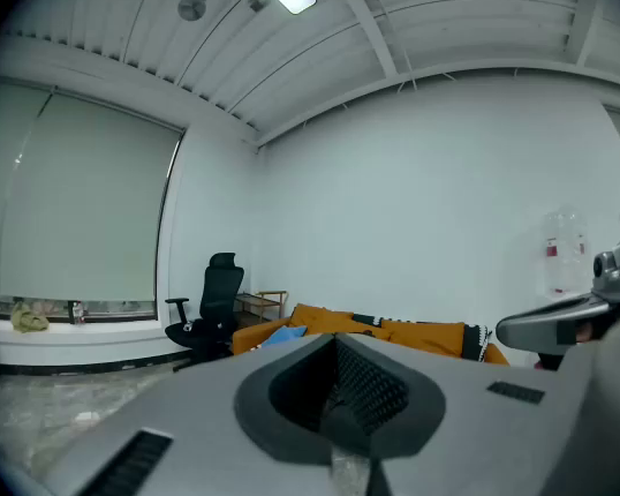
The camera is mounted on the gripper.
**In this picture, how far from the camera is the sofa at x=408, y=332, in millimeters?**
Roughly 897 mm from the viewpoint.

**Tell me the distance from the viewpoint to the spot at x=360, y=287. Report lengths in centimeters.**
That's 130.5 cm.

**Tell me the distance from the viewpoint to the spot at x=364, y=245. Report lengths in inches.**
It's 51.9 in away.

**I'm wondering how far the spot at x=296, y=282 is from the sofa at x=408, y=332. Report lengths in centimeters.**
I get 110.5 cm.

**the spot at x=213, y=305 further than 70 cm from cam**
yes

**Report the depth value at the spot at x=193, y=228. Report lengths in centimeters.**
168.8 cm.

